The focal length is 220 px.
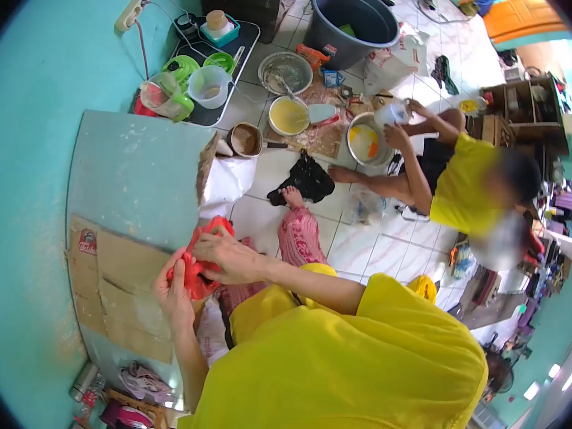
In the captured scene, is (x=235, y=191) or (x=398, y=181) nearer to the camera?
(x=398, y=181)

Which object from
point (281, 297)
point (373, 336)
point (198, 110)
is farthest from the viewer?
point (198, 110)

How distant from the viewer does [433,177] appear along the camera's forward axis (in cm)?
89.1

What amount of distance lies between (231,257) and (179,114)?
2.182 feet

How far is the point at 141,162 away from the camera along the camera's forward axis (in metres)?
0.461

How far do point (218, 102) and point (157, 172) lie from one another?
0.459 metres

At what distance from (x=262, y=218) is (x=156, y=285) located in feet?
2.995

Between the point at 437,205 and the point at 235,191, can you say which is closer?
the point at 437,205

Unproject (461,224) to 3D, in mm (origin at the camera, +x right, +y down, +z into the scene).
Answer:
(671, 35, 641)

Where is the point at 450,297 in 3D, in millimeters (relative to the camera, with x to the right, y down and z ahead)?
(1625, 811, 1596)

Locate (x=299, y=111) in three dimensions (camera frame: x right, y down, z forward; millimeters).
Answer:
(68, -519, 1023)

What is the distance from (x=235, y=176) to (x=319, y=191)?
472 mm

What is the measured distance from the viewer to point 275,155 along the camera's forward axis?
1.146m

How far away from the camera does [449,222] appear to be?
2.227 feet

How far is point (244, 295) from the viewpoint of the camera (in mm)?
631

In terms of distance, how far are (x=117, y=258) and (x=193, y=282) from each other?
1.160ft

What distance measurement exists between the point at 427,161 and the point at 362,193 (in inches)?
16.38

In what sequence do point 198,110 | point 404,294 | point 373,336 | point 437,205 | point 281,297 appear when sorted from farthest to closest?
point 198,110 → point 437,205 → point 281,297 → point 404,294 → point 373,336

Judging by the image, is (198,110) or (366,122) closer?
(198,110)

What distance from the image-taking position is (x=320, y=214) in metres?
1.195

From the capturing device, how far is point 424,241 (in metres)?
1.406

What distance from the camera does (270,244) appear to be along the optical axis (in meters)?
1.191

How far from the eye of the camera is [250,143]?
1.083 meters
